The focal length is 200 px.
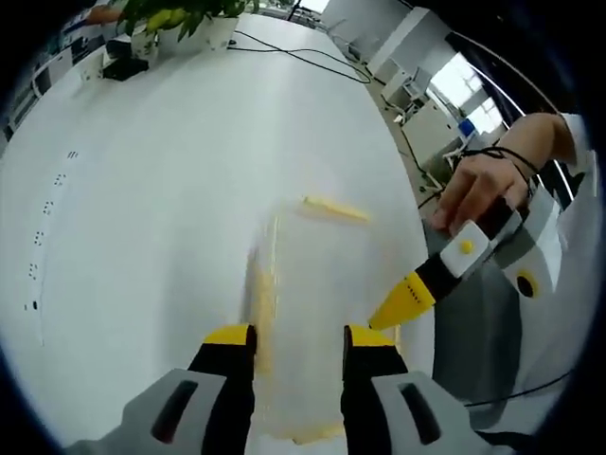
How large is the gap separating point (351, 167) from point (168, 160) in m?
0.265

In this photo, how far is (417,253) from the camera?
11.68 inches

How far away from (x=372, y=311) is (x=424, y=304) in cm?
14.1

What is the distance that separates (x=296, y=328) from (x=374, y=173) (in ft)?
0.905

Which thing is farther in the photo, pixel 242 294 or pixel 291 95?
pixel 291 95

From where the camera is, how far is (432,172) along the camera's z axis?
77.98 inches

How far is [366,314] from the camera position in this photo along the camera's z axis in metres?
0.219

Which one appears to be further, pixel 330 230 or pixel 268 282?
pixel 330 230

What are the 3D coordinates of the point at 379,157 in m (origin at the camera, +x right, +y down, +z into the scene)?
(0.157, -0.151, 0.349)

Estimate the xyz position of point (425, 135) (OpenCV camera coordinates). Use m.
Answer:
(1.568, -1.236, 1.883)

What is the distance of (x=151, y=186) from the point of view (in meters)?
0.170

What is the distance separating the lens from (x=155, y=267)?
5.89 inches

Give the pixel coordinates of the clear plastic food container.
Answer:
(317, 314)

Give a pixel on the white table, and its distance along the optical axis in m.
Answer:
(142, 190), 0.165 m

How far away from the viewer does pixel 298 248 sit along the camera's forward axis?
21.4 cm

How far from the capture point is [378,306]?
22.9cm

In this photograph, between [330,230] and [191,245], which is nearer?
[191,245]

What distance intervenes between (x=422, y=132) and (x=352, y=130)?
7.912ft

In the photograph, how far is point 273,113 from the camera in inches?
11.00
